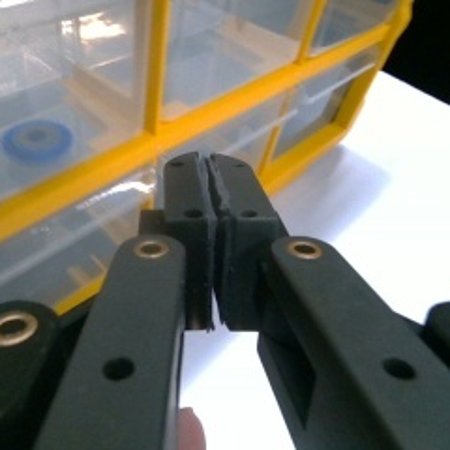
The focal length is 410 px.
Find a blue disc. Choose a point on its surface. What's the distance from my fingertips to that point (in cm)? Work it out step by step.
Where the fingertips would meet: pixel (197, 207), depth ≈ 10.8 cm
Blue disc: pixel (38, 139), depth ≈ 14.8 cm
Ahead = object depth - fingertip depth = 14.8 - 10.8 = 4.0 cm
Right of the fingertips ≈ -5.6 cm
Down from the fingertips ≈ -2.6 cm
Total distance = √(ahead² + right² + down²) = √(4.0² + (-5.6)² + (-2.6)²) = 7.4 cm
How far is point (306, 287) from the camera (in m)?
0.071
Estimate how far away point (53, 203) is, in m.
0.165
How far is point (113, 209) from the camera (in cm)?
19.4
